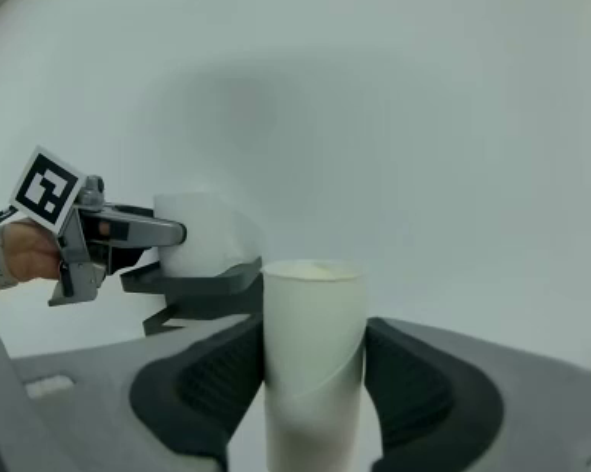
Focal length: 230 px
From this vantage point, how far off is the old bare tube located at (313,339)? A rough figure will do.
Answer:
~0.10 metres
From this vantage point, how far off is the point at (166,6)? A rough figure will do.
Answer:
~0.32 metres
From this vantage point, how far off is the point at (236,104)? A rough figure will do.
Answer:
~0.33 metres
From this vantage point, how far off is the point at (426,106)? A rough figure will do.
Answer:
~0.30 metres
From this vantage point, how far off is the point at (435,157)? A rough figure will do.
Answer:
~0.31 metres
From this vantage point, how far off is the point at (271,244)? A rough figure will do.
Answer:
~0.35 metres
